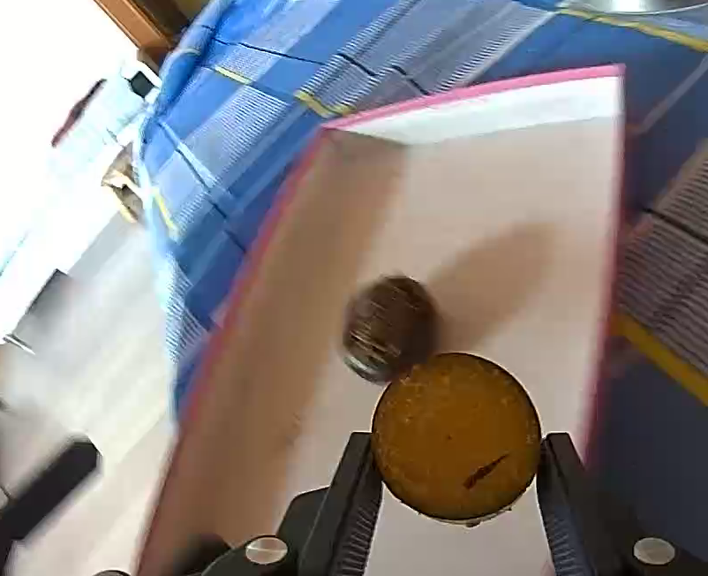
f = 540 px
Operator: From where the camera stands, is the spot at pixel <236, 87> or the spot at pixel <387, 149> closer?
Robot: spot at pixel <387, 149>
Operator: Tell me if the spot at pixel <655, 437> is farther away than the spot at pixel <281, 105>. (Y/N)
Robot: N
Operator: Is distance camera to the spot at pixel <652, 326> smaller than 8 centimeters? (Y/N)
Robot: N
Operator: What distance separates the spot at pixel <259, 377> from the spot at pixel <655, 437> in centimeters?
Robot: 19.5
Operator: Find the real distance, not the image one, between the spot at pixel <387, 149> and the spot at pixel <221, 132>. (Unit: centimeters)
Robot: 27.3
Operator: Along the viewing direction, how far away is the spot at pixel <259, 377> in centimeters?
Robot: 28.0
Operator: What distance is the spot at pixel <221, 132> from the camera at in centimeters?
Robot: 53.0
